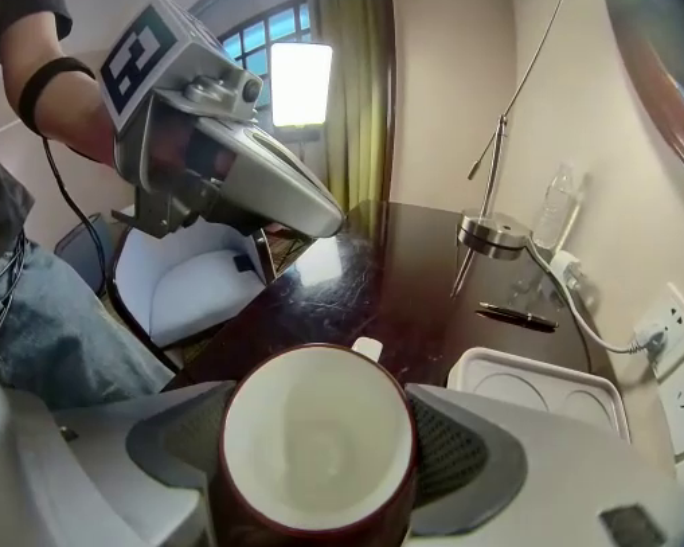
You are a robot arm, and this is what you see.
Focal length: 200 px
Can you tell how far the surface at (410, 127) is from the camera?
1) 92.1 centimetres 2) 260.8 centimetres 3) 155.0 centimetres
1
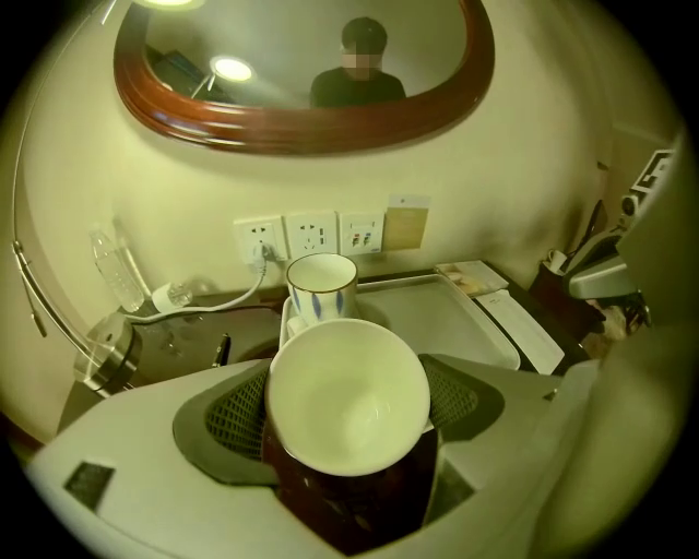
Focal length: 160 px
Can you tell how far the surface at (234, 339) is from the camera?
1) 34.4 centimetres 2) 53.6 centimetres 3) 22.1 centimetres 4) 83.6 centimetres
3
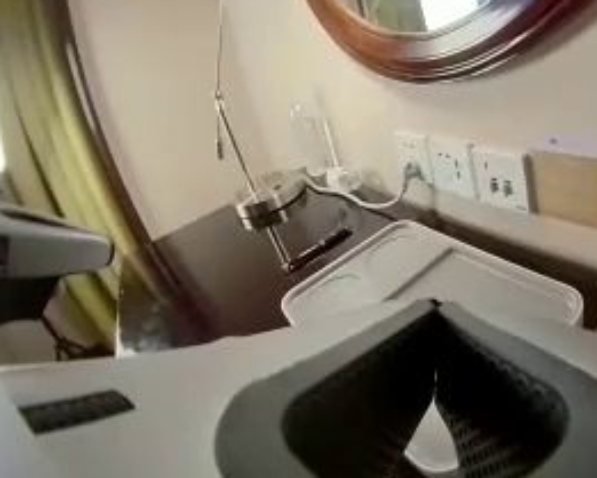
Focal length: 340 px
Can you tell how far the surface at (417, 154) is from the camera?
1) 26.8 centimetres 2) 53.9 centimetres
2
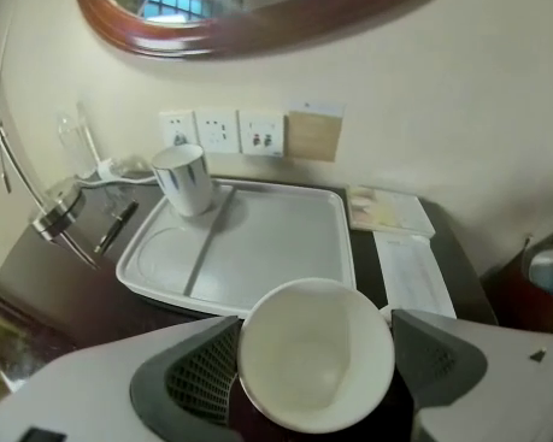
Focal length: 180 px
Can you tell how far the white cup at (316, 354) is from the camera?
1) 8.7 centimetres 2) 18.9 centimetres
1
